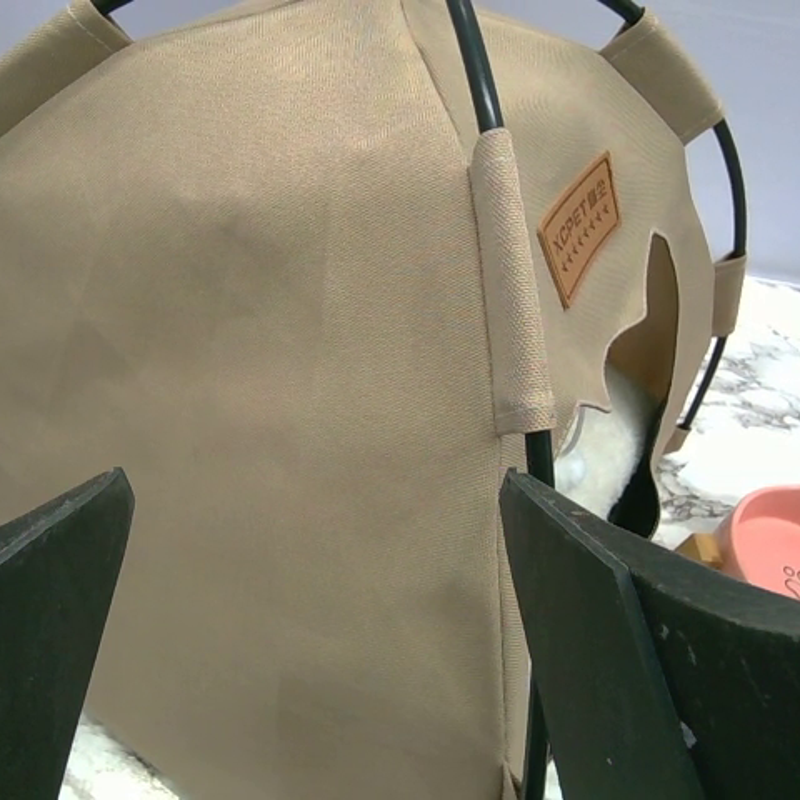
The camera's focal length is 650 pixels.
Give the straight-line distance between the tan fabric @ 644,54 and the tool tip.
22.4 cm
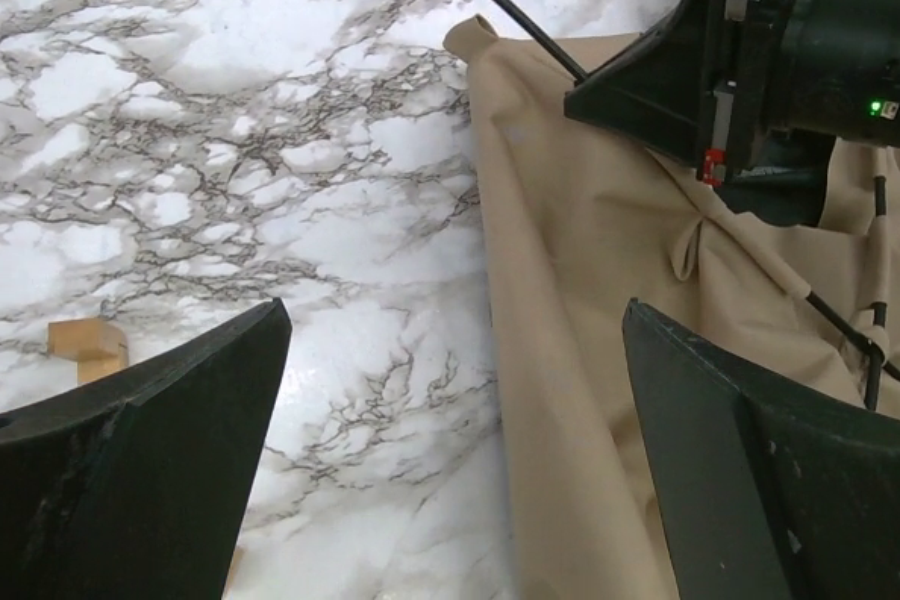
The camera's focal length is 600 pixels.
Give the straight-line distance between the wooden Y-piece @ 90,341 and the tool tip.
22.3 cm
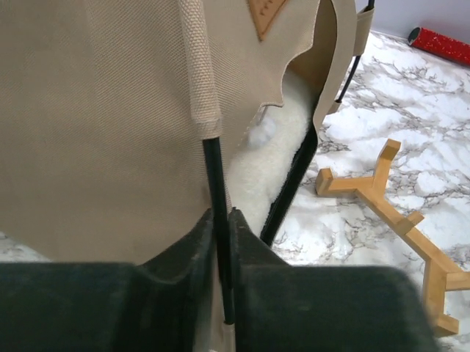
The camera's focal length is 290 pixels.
Give the straight-line distance between the thin black pole @ 211,146 and the tool tip.
5.8 cm
